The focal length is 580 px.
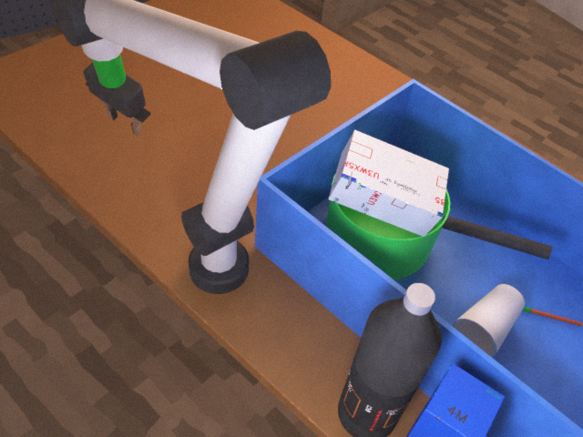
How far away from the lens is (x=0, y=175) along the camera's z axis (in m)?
2.059

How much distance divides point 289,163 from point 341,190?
0.100 meters

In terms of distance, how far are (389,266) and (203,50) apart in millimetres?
500

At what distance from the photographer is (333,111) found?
1.263 metres

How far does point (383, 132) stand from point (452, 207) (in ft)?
0.643

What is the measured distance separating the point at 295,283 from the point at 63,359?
3.194 ft

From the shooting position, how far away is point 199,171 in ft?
3.651

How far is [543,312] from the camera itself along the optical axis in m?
0.951

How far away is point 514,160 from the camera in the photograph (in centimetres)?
99.8

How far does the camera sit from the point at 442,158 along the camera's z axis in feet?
3.668

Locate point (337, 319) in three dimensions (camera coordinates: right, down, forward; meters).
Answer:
(0.074, 0.162, 0.926)

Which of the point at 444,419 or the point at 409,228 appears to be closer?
the point at 444,419

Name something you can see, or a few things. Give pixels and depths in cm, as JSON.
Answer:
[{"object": "box", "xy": [390, 184], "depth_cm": 85.1}, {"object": "bottle", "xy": [390, 363], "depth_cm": 62.7}, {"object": "cup", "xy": [491, 318], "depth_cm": 85.7}, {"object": "pencil", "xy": [554, 317], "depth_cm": 94.7}]

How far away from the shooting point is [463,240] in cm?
104.9

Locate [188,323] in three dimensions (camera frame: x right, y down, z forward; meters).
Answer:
(-0.308, 0.314, 1.739)

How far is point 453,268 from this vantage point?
100.6 centimetres

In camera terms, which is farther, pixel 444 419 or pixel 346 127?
pixel 346 127

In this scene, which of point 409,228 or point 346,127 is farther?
point 346,127
